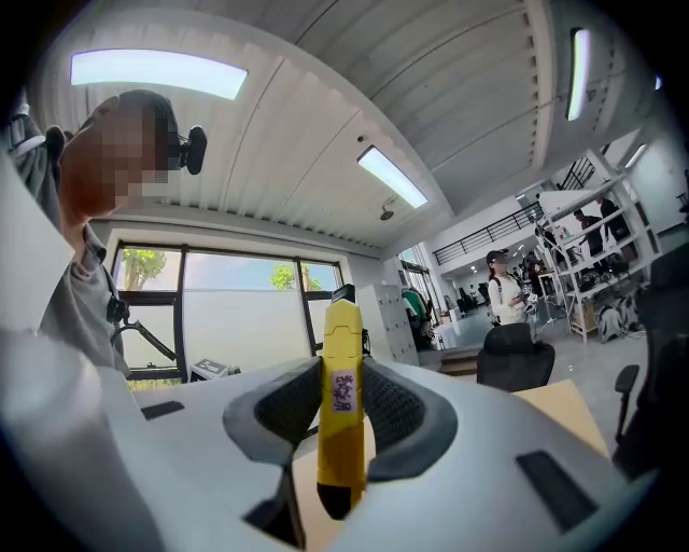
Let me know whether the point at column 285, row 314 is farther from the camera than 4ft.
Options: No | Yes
Yes
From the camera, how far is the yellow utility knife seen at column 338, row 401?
0.3ft
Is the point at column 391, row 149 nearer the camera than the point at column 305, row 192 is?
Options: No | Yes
Yes
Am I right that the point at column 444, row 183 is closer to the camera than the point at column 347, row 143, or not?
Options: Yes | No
No
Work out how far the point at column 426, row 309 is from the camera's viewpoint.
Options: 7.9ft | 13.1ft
13.1ft
